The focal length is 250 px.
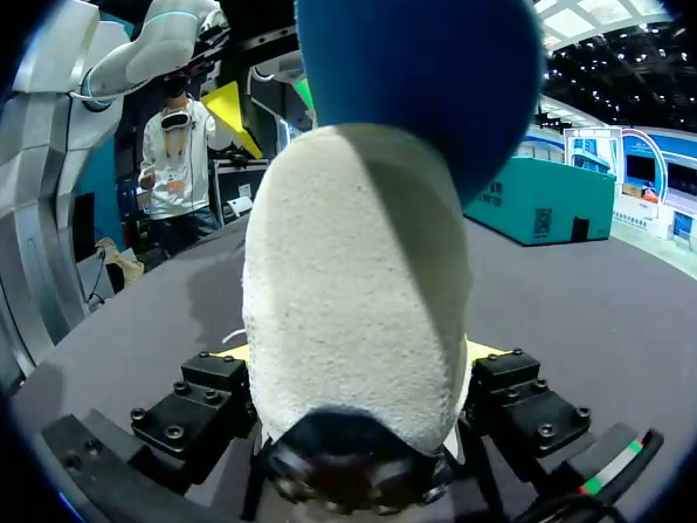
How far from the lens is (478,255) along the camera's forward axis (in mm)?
304

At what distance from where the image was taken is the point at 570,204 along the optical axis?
11.40 inches

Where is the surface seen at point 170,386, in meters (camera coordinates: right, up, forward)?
(-0.121, -0.085, 0.119)

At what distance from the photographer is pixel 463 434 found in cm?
6.8

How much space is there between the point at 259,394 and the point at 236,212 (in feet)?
7.216

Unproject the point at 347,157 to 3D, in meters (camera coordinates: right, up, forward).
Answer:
(0.000, 0.023, 0.052)

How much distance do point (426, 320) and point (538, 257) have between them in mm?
338

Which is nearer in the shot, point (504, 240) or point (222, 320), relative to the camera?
point (222, 320)

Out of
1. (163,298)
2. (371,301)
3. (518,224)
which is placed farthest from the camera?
(518,224)

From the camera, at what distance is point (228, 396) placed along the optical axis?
2.48 inches

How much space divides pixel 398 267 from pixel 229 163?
7.408 feet

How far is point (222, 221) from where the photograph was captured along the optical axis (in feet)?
6.154

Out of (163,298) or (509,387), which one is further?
(163,298)

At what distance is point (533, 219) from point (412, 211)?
1.234 feet

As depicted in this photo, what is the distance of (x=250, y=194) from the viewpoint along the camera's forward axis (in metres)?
2.290

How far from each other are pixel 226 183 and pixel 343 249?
2226 millimetres

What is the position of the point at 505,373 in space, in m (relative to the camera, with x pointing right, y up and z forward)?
(0.051, -0.038, 0.063)

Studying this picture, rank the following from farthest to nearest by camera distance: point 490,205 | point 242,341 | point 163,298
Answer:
point 490,205, point 163,298, point 242,341

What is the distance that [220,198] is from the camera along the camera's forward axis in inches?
72.74

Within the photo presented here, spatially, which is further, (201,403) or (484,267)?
(484,267)

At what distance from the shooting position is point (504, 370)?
0.064 meters

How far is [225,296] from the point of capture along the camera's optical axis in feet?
0.797

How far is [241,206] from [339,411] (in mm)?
2306
